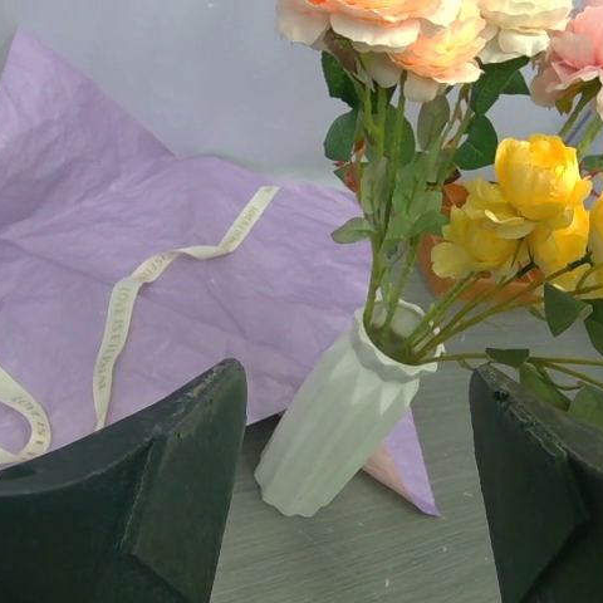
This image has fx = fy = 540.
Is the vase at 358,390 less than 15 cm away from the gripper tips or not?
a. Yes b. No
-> b
